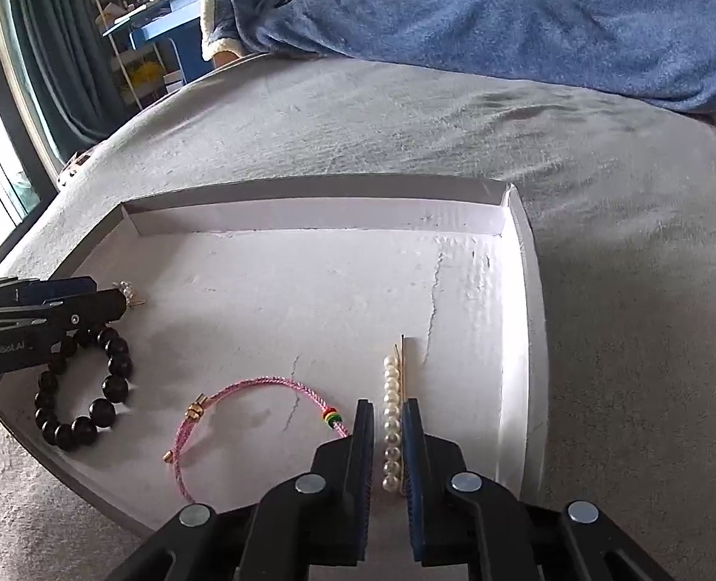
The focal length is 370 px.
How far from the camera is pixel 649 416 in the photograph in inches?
4.47

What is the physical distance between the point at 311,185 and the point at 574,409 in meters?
0.18

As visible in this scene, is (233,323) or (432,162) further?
(432,162)

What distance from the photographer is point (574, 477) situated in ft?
0.35

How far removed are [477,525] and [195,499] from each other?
4.54 inches

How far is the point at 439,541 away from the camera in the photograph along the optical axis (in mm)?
58

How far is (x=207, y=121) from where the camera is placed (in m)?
0.49

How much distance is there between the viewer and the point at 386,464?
0.381 ft

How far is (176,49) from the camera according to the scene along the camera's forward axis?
4.349 feet

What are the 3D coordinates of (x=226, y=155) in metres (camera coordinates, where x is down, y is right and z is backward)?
(-0.147, -0.142, -0.366)

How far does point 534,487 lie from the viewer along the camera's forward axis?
79 mm

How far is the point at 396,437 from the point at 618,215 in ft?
0.71

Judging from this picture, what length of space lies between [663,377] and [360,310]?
0.494ft

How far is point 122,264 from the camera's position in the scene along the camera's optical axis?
253mm

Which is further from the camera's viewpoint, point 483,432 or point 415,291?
point 415,291

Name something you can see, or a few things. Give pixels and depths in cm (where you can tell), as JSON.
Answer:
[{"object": "blue blanket", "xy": [540, 23], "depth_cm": 48.7}, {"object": "white shallow tray", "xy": [316, 217], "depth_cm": 22.3}, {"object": "pink cord bracelet", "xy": [244, 416]}, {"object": "black bead bracelet", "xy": [83, 398]}, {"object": "straight pearl hair pin", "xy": [393, 422]}]

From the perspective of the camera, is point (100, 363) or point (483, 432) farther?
point (100, 363)

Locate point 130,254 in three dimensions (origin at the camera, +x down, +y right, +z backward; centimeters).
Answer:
(-3.3, -18.5, -26.1)
